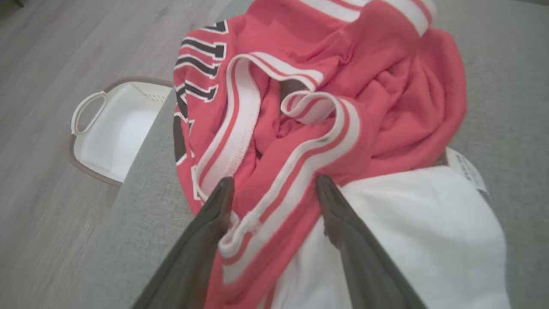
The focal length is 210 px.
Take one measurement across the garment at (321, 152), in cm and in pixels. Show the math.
Real span ≈ 15.4 cm
Opposite edges: (176, 154), (442, 152)
Apparent span = sqrt((442 - 176)^2 + (154 - 152)^2) = 266 px
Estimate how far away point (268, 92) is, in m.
0.131
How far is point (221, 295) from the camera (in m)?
0.091
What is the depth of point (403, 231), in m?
0.081
